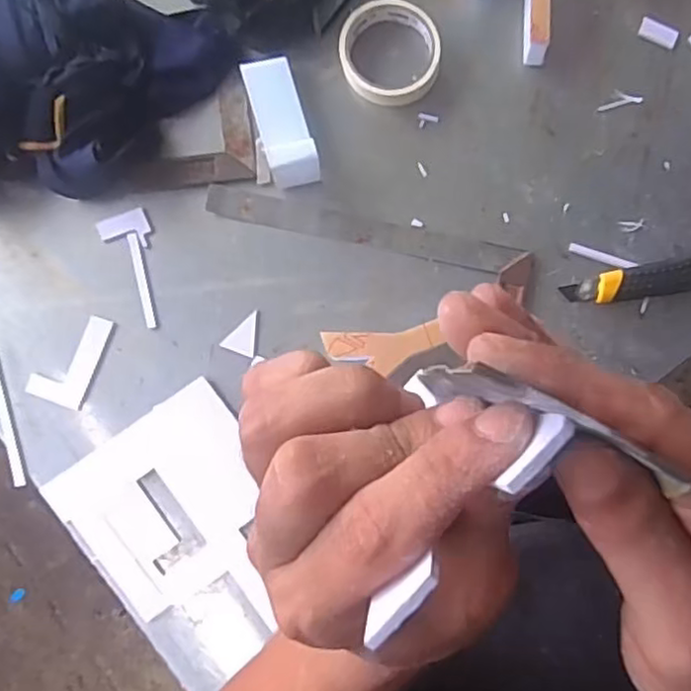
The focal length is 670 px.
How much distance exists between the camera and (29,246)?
66.8cm

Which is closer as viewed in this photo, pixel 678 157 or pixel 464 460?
pixel 464 460

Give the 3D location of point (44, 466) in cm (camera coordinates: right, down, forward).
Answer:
(-25.4, 10.8, 65.4)

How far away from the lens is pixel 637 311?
0.597 metres

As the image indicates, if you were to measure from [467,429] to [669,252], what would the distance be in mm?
531

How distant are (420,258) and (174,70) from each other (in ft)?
0.907

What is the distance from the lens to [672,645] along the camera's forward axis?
0.150 meters

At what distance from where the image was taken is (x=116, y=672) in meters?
1.445

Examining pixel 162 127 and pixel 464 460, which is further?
pixel 162 127

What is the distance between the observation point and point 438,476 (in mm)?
151

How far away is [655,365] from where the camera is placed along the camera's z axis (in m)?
0.595

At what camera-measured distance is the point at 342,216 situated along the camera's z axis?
0.632 metres

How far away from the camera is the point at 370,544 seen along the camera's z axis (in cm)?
15.4

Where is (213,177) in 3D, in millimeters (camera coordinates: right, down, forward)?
(-111, -154, 652)

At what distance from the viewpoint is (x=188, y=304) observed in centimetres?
64.6

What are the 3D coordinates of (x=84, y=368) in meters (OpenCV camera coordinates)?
(-0.221, 0.021, 0.654)

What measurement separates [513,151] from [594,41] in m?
0.138

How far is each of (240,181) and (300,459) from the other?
0.522 m

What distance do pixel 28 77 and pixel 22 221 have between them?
0.124m

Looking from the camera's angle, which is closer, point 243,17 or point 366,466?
point 366,466

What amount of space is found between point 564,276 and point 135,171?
1.326ft
